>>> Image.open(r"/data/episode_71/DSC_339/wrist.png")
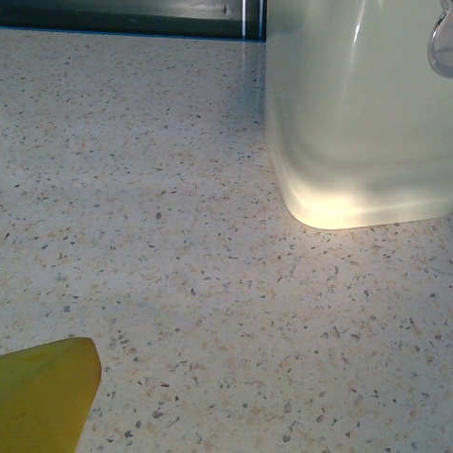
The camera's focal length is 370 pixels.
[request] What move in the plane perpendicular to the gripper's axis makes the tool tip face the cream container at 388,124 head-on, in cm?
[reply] 4.8 cm right; 3.9 cm up
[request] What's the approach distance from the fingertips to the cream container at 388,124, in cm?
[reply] about 10.1 cm
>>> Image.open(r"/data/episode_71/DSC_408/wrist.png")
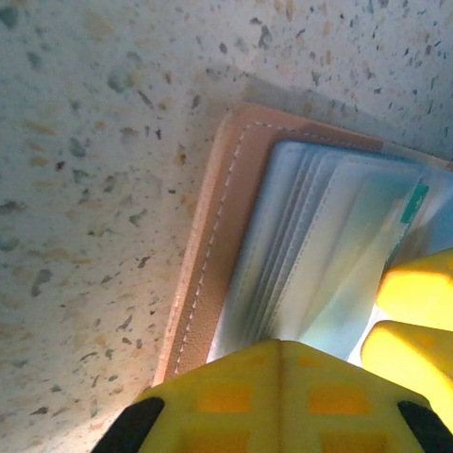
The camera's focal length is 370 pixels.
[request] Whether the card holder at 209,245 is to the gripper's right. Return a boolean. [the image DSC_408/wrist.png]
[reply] false
